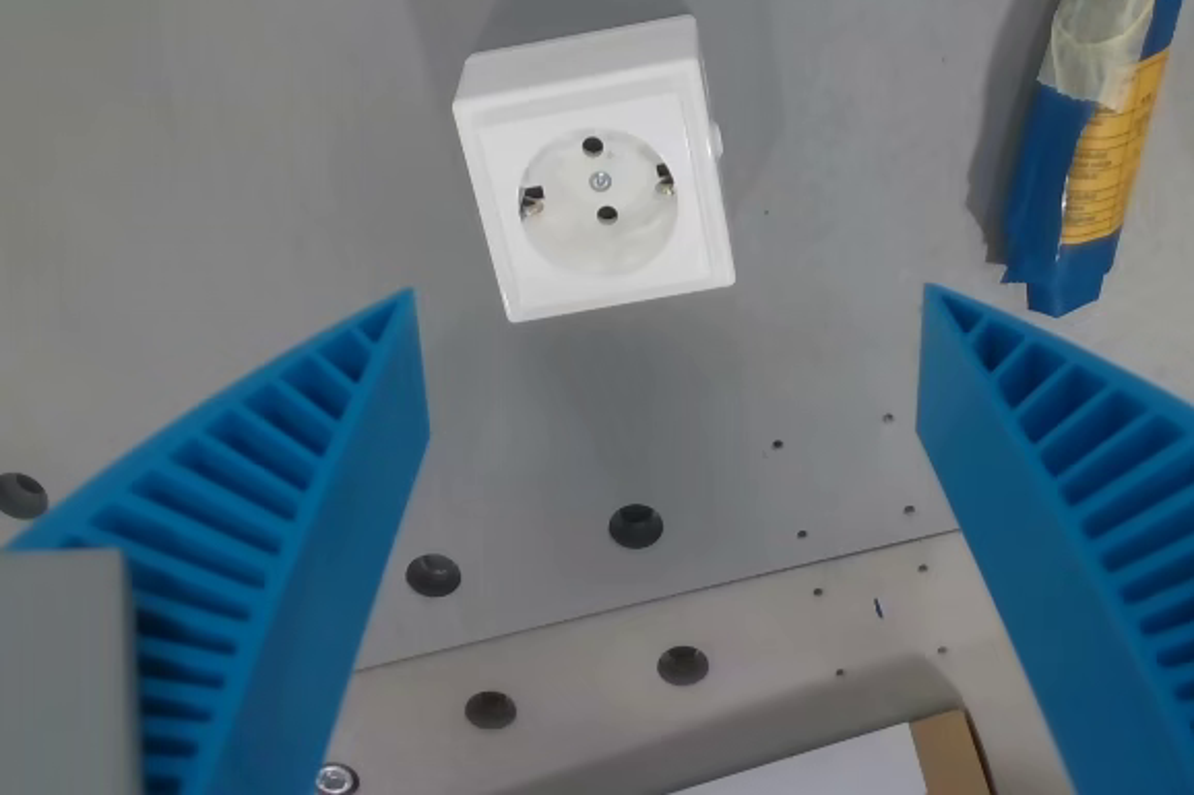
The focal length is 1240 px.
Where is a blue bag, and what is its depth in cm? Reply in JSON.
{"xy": [1116, 73], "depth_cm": 31.4}
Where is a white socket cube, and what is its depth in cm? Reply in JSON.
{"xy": [598, 176], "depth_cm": 32.8}
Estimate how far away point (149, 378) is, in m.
0.387
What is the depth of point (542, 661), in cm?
44.1
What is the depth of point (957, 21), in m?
0.345
